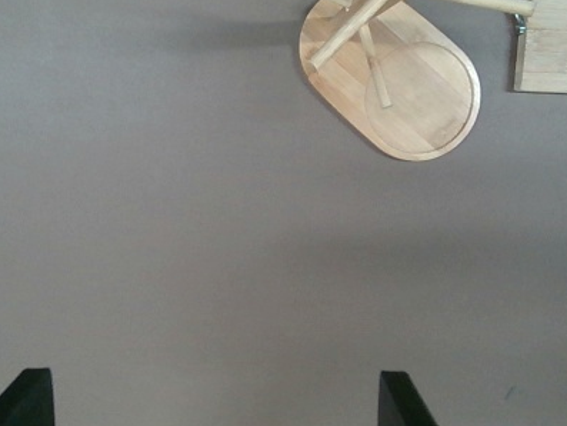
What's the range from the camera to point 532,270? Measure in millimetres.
668 millimeters.
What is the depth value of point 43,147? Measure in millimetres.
Estimated at 594 millimeters.
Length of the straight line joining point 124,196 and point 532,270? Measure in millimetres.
About 480 millimeters.
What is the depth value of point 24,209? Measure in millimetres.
604 millimeters, roughly.
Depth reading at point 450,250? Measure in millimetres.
Depth: 656 millimeters.
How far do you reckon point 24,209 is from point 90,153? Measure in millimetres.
That's roughly 98 millimeters.
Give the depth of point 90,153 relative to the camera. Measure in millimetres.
The camera is 600 millimeters from point 90,153.
